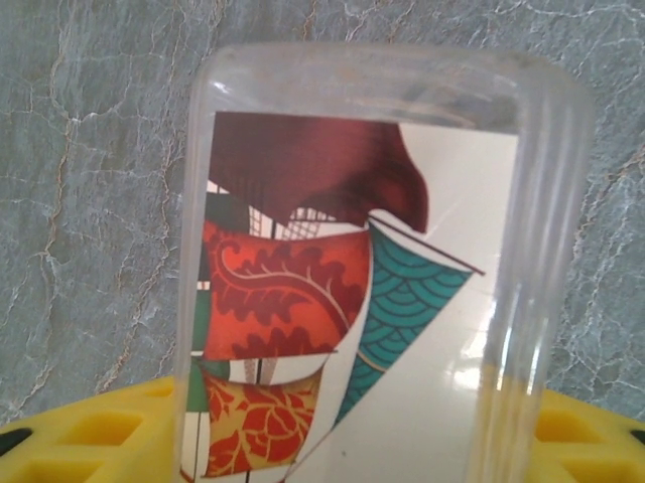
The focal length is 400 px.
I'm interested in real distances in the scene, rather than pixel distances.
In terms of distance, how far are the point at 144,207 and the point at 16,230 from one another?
63 millimetres

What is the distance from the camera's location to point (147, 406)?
0.07 meters

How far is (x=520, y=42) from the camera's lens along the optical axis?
96mm

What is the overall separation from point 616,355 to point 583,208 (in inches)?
1.47

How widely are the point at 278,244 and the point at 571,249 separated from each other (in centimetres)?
7.9

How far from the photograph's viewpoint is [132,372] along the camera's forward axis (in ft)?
0.47

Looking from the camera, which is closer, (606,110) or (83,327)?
(606,110)

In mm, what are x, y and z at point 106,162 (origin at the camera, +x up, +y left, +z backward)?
(27, 77, -137)

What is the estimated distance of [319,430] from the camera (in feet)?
0.17

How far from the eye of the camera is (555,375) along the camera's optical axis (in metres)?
0.10

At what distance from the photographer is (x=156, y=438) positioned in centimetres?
6.3

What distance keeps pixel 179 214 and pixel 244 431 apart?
0.298ft

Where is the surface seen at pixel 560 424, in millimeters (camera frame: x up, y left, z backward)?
(-33, -42, -70)

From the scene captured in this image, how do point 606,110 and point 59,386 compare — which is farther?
point 59,386

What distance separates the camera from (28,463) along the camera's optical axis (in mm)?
57

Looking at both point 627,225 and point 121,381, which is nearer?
point 627,225

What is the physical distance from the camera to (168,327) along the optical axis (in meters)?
0.14
